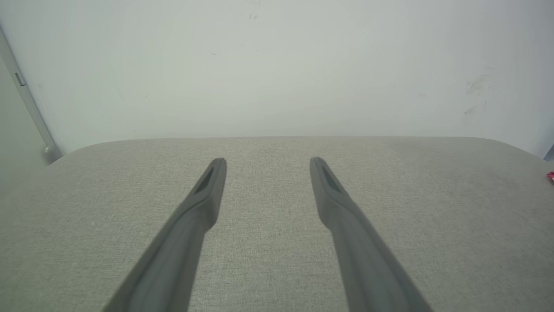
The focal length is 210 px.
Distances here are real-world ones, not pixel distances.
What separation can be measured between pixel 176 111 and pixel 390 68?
0.659 meters

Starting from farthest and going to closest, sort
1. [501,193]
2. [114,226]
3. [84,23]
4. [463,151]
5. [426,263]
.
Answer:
1. [84,23]
2. [463,151]
3. [501,193]
4. [114,226]
5. [426,263]

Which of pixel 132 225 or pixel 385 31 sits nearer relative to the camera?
pixel 132 225

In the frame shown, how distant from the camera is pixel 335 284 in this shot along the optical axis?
7.87 inches

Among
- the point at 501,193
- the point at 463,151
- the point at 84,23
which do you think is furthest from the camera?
the point at 84,23

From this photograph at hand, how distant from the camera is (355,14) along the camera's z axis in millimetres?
551

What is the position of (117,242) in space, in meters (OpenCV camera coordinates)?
(-0.175, 0.105, 0.228)

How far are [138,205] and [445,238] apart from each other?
1.279 feet

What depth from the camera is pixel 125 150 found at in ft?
1.392

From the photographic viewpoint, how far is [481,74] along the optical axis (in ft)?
2.106

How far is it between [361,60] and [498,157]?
0.400 metres

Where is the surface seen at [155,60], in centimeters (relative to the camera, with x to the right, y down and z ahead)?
(-33.1, -24.3, 57.8)

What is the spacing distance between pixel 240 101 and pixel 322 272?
1.739 feet

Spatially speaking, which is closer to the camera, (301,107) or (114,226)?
(114,226)

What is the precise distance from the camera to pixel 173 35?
0.550 metres

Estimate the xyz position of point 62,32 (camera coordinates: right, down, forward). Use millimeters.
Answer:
(-568, -310, 529)

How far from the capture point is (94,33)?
0.536 meters

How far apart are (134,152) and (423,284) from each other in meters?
0.494

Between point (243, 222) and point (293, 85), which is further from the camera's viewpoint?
point (293, 85)

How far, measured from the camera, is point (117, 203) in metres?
0.281

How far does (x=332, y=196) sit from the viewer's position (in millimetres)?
79

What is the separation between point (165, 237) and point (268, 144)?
0.392 meters

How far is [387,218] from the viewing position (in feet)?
0.883
